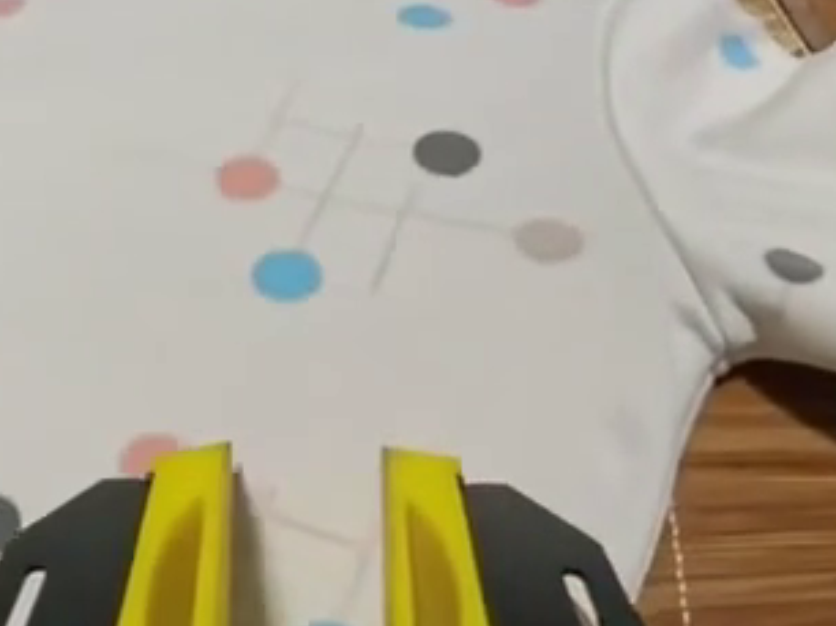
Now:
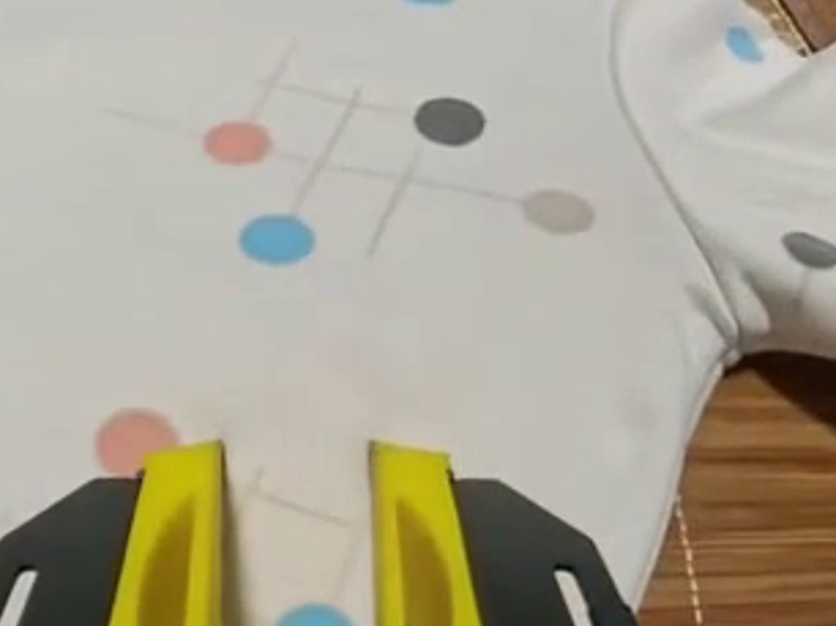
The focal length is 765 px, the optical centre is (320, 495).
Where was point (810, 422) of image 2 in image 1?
[799, 427]
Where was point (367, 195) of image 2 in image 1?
[370, 229]
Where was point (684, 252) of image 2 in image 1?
[671, 273]
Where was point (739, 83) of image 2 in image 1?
[729, 98]
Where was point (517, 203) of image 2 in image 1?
[511, 233]
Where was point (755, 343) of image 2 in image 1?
[743, 353]
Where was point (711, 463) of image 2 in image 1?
[704, 467]
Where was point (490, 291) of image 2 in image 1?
[485, 316]
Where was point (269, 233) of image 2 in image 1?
[278, 269]
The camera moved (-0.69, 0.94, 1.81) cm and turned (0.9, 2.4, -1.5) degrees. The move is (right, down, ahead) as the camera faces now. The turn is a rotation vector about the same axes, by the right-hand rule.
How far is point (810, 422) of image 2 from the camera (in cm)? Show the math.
Match in image 1: (799, 427)
Lens distortion: too large to triangulate
Depth ~ 21.2 cm
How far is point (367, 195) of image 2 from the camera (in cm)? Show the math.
Match in image 1: (370, 229)
Lens distortion: too large to triangulate
Depth ~ 23.4 cm
